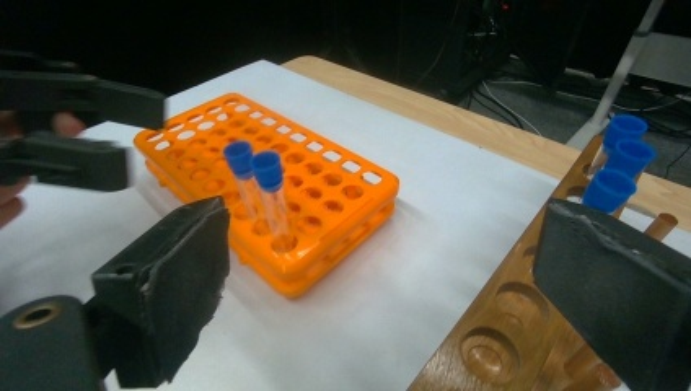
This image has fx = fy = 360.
### The spot at pixel x=328, y=137 further away than the spot at pixel x=563, y=323? Write 1 for yes and 0 for no.
1

### What's farther from the viewpoint: the spot at pixel x=545, y=57 or the spot at pixel x=633, y=237? Answer in a sentence.
Of the spot at pixel x=545, y=57 and the spot at pixel x=633, y=237, the more distant from the viewpoint is the spot at pixel x=545, y=57.

### nearer the camera? the spot at pixel x=95, y=246 or the spot at pixel x=447, y=158
Answer in a sentence.
The spot at pixel x=95, y=246 and the spot at pixel x=447, y=158 differ in depth, and the closer of them is the spot at pixel x=95, y=246.

### What's the range from the camera to the spot at pixel x=639, y=219? Answer in centimeters. Answer in a sentence.
The spot at pixel x=639, y=219 has a depth from the camera of 30.5 centimetres.

